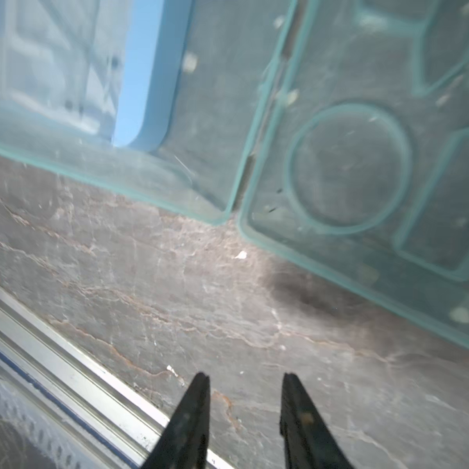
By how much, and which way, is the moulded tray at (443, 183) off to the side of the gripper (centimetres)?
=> Maybe 7.5 centimetres right.
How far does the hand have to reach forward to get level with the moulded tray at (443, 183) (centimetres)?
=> Approx. 3.8 centimetres.
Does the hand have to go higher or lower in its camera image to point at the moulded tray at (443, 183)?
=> Head up to aim at the moulded tray at (443, 183).
